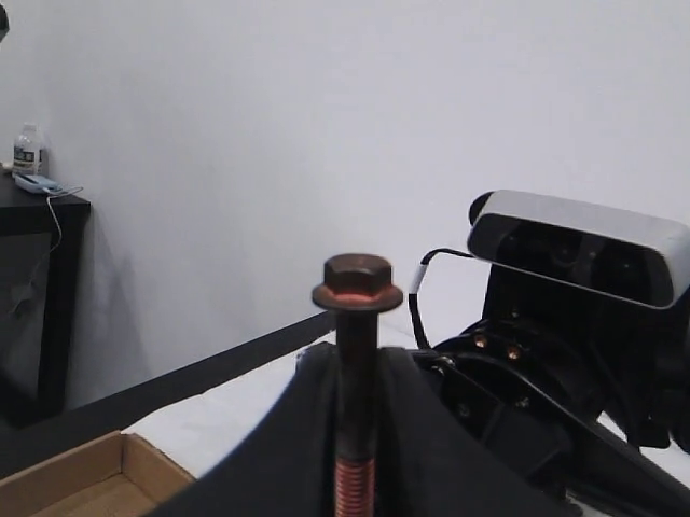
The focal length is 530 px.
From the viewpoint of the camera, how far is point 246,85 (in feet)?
3.286

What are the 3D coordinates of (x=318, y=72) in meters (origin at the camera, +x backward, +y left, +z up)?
(-0.909, 0.047, 0.278)

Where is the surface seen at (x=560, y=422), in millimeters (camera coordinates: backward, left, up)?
(-177, -70, -62)

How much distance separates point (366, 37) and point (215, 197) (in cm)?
45.0

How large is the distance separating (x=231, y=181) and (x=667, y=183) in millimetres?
739

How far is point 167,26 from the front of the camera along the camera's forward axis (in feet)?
3.588

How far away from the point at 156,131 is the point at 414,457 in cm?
118.7

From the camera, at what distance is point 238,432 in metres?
0.570

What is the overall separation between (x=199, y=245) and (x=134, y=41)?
46.2 centimetres

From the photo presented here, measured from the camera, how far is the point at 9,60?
1.443m

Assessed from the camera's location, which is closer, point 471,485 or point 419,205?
point 471,485

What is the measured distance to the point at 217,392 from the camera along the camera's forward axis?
632mm

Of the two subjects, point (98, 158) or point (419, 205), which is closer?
point (419, 205)

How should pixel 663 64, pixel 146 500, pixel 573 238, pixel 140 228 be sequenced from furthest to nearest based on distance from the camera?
pixel 140 228 > pixel 663 64 > pixel 146 500 > pixel 573 238

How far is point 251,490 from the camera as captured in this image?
0.065 metres

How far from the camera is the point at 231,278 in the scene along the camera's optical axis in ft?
3.594

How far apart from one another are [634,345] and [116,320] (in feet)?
4.342

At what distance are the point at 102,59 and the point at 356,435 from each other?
1319 mm

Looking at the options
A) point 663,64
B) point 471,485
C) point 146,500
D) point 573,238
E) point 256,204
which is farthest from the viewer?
point 256,204

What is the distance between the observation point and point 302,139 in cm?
94.8

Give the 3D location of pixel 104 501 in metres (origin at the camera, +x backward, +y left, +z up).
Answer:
(-0.449, 0.202, -0.223)

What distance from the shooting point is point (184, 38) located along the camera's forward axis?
1071mm

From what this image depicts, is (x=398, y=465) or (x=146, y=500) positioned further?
(x=146, y=500)
